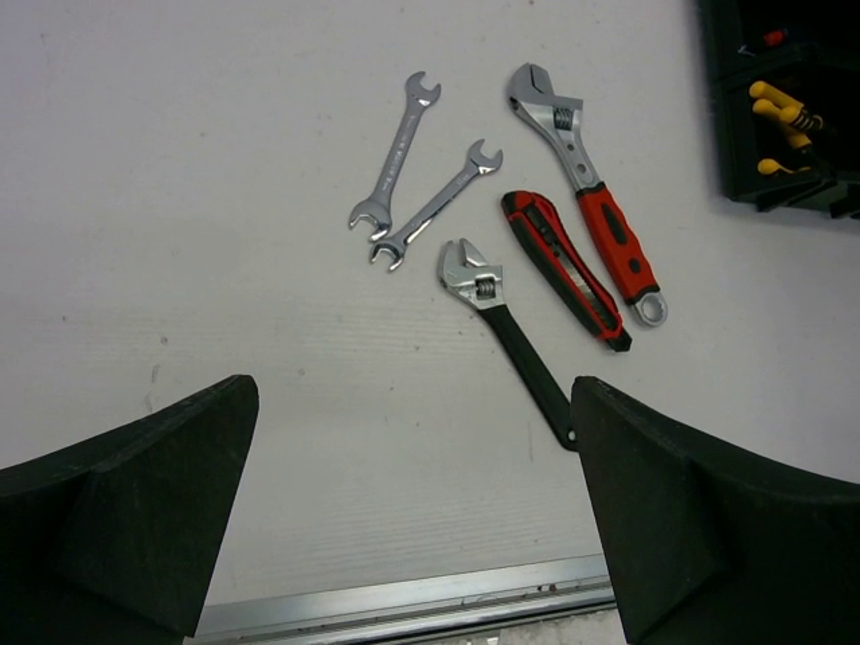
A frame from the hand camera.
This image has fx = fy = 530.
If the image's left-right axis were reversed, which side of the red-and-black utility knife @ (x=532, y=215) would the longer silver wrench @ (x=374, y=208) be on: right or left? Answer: right
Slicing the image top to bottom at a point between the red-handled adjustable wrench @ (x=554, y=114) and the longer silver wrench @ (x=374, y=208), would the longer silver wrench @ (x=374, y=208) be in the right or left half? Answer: left
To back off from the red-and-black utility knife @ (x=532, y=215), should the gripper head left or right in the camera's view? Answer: left
